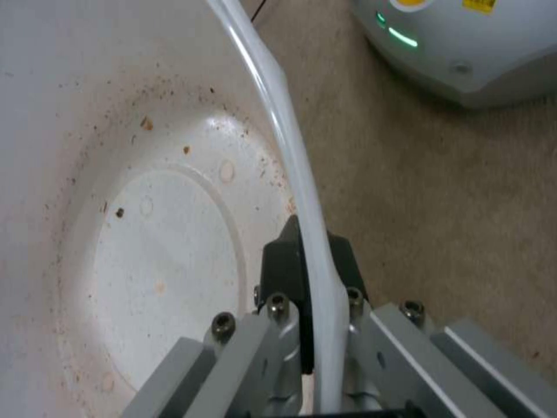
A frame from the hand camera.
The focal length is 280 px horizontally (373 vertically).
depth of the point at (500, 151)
56.1 centimetres.

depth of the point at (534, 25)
38.6 centimetres.

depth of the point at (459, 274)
58.8 centimetres.

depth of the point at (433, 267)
60.9 centimetres.

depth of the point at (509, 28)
39.8 centimetres.

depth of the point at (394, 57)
55.2 centimetres.

